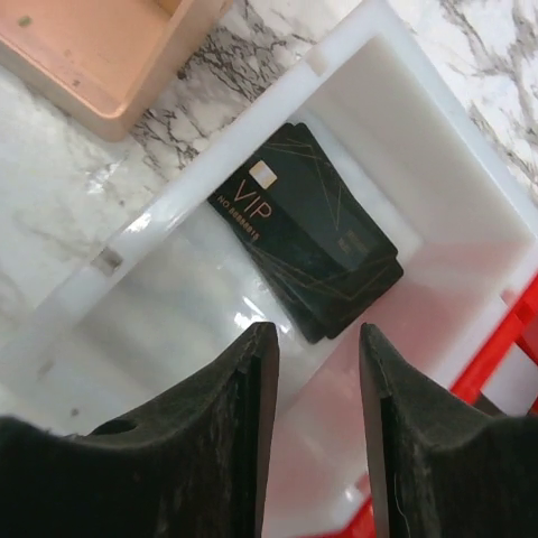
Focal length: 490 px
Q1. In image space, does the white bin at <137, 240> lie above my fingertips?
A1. yes

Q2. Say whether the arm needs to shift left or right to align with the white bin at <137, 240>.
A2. left

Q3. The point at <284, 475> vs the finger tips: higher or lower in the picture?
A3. lower

